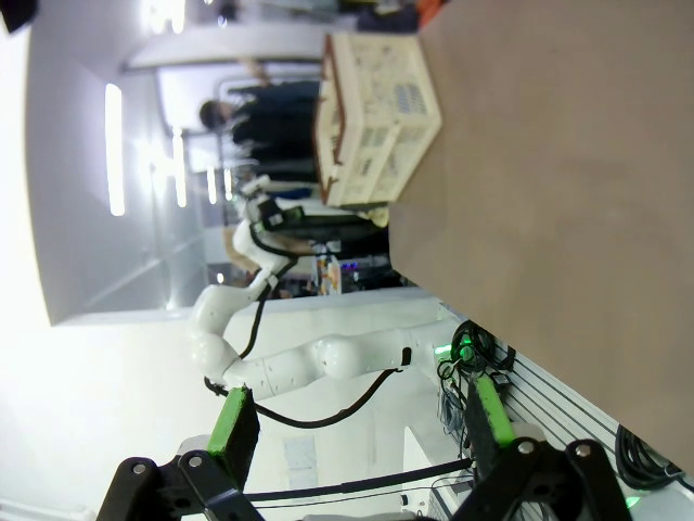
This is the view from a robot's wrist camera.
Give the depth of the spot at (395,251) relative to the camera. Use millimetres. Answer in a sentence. From the lens, the spot at (395,251) is about 1092 millimetres away.
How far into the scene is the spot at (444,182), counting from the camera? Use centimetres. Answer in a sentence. From the lens, the spot at (444,182) is about 75.4 centimetres away.
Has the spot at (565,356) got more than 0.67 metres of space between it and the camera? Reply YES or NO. NO.
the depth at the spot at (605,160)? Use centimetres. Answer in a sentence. The spot at (605,160) sits 35.0 centimetres from the camera.
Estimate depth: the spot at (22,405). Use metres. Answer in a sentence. The spot at (22,405) sits 1.520 metres from the camera.
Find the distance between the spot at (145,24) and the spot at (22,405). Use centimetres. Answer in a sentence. distance from the spot at (145,24) to the spot at (22,405) is roughly 287.4 centimetres
